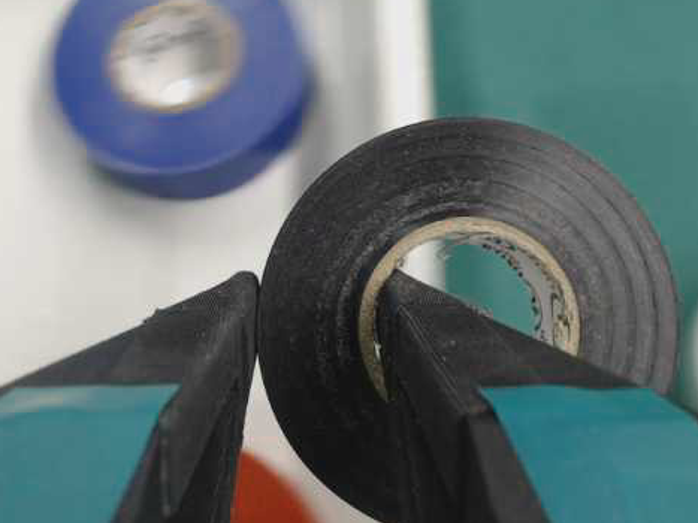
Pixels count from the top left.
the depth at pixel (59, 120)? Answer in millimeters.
roughly 287 mm

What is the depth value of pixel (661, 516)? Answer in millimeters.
roughly 76 mm

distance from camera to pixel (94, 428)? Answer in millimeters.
roughly 88 mm

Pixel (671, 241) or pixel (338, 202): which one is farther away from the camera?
pixel (671, 241)

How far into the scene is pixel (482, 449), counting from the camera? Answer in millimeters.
roughly 86 mm

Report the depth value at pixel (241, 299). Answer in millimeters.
roughly 142 mm

